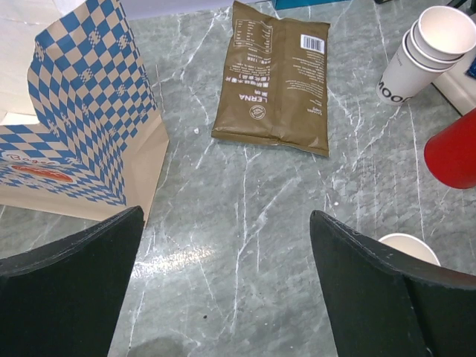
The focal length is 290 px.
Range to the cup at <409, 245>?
0.343m.
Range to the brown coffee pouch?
0.489m.
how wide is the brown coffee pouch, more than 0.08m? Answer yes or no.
Yes.
